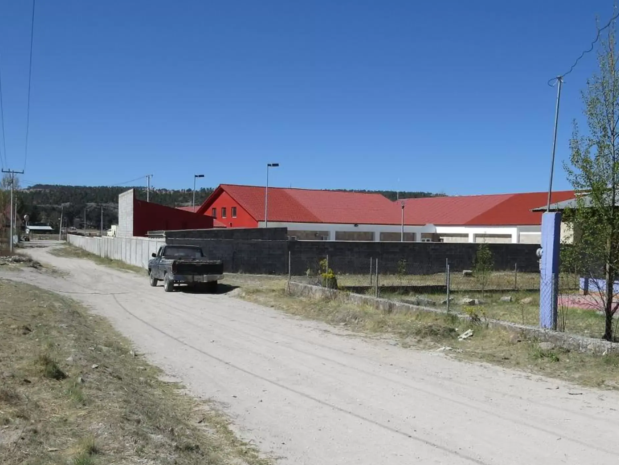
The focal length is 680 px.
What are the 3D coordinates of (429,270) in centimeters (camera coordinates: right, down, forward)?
(645, 209, 3650)

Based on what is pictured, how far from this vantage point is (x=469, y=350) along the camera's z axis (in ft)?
43.2

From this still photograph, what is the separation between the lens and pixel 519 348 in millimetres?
12844

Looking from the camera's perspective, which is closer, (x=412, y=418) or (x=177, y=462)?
(x=177, y=462)

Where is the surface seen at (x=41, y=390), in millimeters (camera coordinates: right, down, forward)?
(-3273, 1928, 8144)

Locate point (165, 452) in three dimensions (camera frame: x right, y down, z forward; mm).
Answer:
(-1344, 2046, 6197)

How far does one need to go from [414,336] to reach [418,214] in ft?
182

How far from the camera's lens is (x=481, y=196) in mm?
70331

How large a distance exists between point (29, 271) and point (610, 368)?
106 ft

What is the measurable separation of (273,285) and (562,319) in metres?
12.9

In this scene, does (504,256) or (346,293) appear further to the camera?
(504,256)

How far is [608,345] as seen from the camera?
455 inches

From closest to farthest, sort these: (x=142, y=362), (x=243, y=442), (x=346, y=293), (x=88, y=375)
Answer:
(x=243, y=442) → (x=88, y=375) → (x=142, y=362) → (x=346, y=293)

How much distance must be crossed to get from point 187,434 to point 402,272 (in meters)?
28.1

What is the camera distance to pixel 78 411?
733 cm

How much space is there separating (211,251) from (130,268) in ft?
35.5

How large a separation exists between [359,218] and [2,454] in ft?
199

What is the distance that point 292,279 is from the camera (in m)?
27.5

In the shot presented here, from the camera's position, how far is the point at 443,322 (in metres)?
15.2

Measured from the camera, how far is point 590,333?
48.3 feet

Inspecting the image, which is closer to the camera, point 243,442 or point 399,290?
point 243,442

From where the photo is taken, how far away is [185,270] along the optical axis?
85.7ft

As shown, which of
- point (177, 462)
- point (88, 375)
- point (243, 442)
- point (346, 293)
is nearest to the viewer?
point (177, 462)
